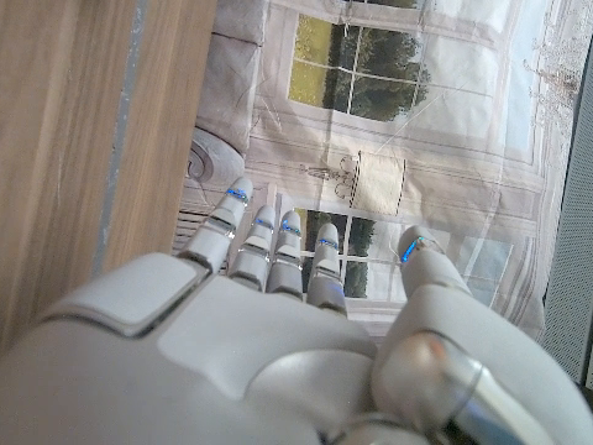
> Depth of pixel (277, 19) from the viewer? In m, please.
0.539 meters
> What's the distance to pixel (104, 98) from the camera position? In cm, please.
22.0 centimeters
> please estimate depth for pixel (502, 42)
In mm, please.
561 millimeters
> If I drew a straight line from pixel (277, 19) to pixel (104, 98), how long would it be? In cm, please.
43.2 centimeters
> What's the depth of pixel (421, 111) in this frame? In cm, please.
56.6 centimeters
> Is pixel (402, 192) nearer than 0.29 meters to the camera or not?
no
